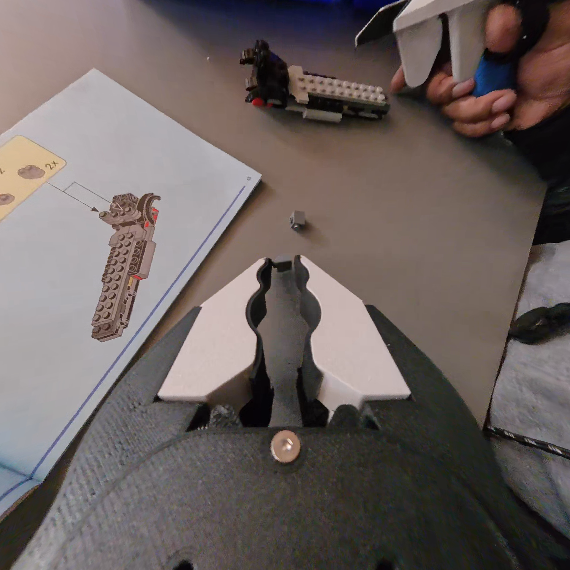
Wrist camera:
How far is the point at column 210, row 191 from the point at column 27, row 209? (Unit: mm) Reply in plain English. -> About 95 millimetres, straight-line.
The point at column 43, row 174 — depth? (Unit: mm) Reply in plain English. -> Somewhere near 133 millimetres.
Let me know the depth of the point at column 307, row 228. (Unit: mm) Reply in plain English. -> It's roughly 174 millimetres from the lens.
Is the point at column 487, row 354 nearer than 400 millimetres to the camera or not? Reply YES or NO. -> YES
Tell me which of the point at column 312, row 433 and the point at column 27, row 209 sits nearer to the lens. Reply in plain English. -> The point at column 312, row 433 is closer.
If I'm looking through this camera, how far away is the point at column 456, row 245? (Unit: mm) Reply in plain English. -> Somewhere near 213 millimetres.
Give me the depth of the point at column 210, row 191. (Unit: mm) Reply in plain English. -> Somewhere near 158 millimetres.
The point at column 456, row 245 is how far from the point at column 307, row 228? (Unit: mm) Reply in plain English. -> My estimate is 141 millimetres.
